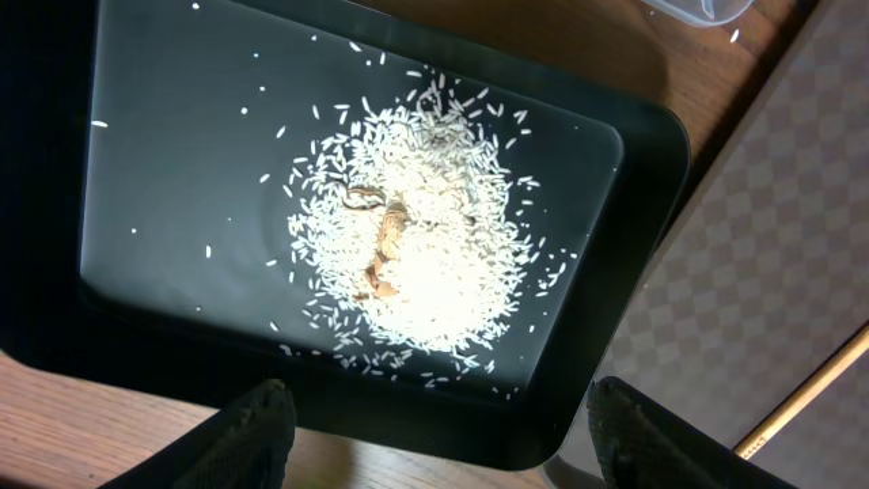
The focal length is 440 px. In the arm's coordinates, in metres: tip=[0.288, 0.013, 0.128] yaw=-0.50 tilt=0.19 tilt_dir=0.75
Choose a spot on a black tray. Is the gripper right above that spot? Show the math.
Black tray: at (113, 330)
Spot straight below the gripper: (420, 241)
Error right in the picture ≈ -0.161 m
Error up in the picture ≈ -0.049 m
Picture right, in the arm's axes = (cos(yaw), sin(yaw)) = (cos(-0.50), sin(-0.50)) = (0.878, -0.479)
Picture up, in the arm's axes = (-sin(yaw), cos(yaw)) = (0.479, 0.878)
Move = error right × picture right + error up × picture up = -0.161 × (0.878, -0.479) + (-0.049) × (0.479, 0.878) = (-0.165, 0.034) m
Goal = tip + move = (0.288, 0.013) + (-0.165, 0.034) = (0.123, 0.047) m
Length of the move = √((-0.165)² + 0.034²) = 0.168 m
Lined up (within 0.02 m)? 0.168 ≥ 0.02, so no
